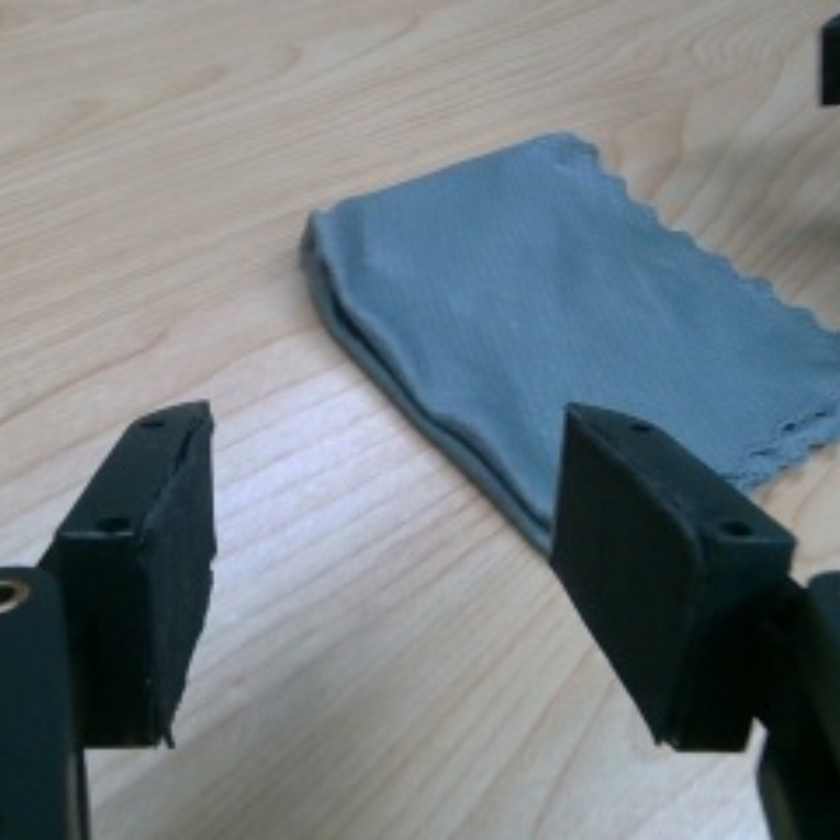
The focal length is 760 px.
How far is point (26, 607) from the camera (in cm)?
6.5
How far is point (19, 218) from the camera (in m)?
0.197
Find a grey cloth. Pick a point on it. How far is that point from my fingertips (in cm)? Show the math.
Where the fingertips would meet: pixel (376, 471), depth ≈ 11.4 cm
Grey cloth: pixel (516, 299), depth ≈ 20.5 cm
Ahead = object depth - fingertip depth = 20.5 - 11.4 = 9.1 cm
Right of the fingertips ≈ 4.5 cm
Down from the fingertips ≈ -4.0 cm
Straight-line distance = sqrt(ahead^2 + right^2 + down^2) = sqrt(9.1^2 + 4.5^2 + (-4.0)^2) = 10.9 cm
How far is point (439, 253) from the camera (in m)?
0.209
